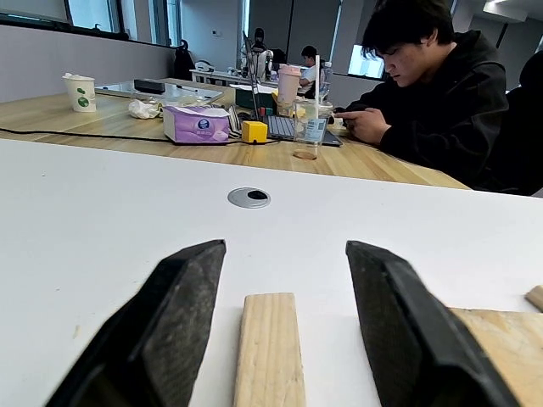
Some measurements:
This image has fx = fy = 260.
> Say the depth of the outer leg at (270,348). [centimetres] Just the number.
14.6
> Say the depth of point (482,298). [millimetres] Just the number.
245
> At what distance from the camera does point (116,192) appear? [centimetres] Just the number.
31.9
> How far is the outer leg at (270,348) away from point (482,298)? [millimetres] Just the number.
223
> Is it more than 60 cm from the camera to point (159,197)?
No
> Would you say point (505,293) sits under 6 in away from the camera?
No
